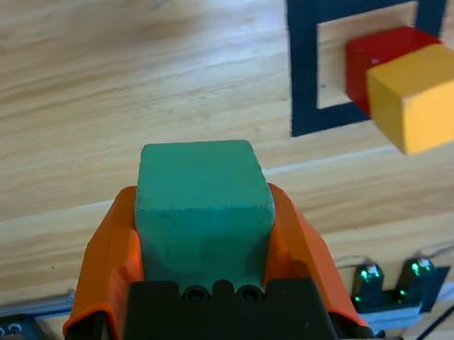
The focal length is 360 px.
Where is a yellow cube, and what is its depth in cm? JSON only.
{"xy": [419, 92], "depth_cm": 18.0}
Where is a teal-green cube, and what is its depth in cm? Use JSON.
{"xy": [205, 209], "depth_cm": 10.6}
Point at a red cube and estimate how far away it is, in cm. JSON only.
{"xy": [374, 50], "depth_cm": 22.1}
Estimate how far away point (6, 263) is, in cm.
35.7
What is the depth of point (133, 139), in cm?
28.1
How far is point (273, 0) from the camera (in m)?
0.23
